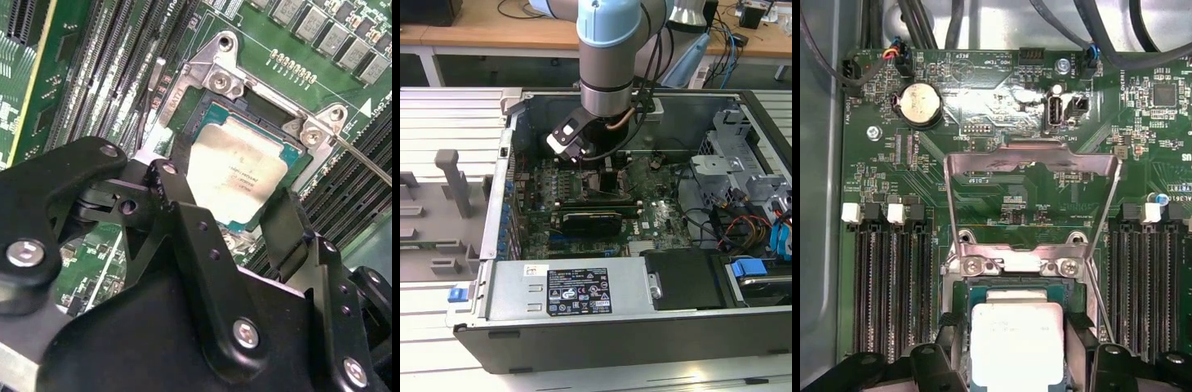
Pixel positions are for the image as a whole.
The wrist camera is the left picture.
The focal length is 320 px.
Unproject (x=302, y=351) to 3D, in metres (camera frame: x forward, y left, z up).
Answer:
(0.073, -0.025, -0.036)

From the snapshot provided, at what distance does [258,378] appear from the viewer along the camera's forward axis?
0.062 metres

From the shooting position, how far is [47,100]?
0.408 feet

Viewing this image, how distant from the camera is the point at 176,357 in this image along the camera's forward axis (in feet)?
0.198

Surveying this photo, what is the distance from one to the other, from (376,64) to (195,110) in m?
0.074

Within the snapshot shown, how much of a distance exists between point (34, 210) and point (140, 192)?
0.039 meters

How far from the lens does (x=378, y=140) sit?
5.59 inches

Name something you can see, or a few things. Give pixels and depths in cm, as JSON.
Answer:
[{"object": "motherboard socket", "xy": [222, 82], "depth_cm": 13.1}, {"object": "cpu", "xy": [236, 167], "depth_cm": 14.6}]

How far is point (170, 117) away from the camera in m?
0.142

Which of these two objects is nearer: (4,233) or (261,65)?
(4,233)

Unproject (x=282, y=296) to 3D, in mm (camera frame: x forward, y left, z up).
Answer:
(87, -24, -27)

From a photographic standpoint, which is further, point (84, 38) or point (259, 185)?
point (259, 185)

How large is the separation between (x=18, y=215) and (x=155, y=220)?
0.040 meters

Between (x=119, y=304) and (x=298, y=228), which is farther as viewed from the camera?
(x=298, y=228)

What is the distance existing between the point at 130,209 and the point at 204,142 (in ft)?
0.162

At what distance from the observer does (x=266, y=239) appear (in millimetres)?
144

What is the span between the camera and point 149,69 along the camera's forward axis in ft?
0.433

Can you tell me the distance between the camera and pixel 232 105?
0.447 feet
